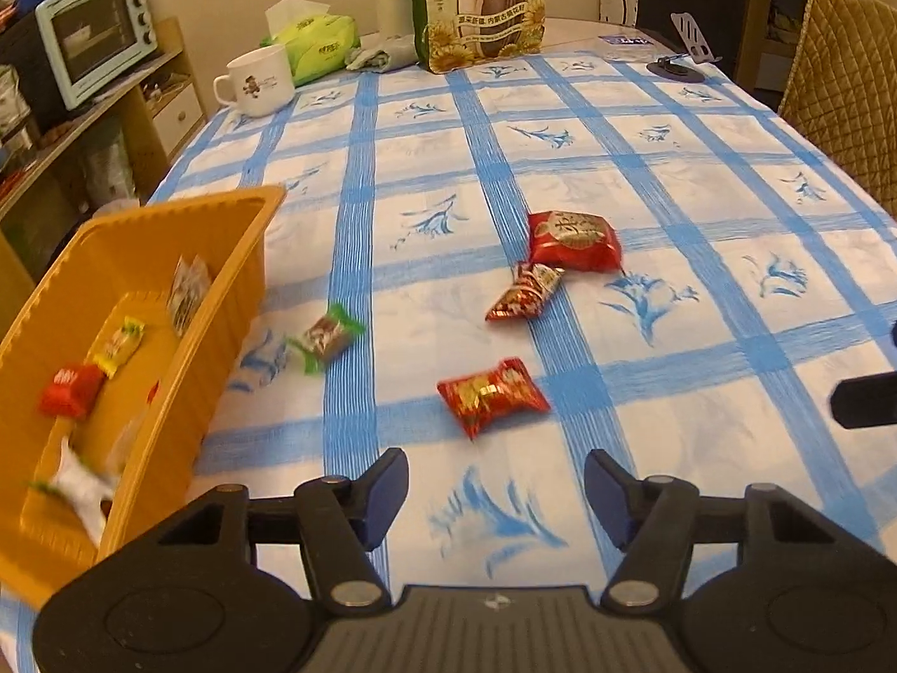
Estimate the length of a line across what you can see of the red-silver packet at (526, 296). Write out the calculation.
True size ≈ 2.3 cm
Edge pixels: (510, 285), (543, 308)
Size in the image = √((543 - 510)² + (308 - 285)²) = 40 px
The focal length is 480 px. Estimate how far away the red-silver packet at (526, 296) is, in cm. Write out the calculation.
Distance = focal length · true size / size in the image = 480 · 2.3 / 40 = 27.6 cm
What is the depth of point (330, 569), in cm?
6.4
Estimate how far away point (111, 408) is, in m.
0.239
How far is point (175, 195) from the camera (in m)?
0.409
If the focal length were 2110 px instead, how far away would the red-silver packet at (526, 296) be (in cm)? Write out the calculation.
Distance = focal length · true size / size in the image = 2110 · 2.3 / 40 = 121.3 cm
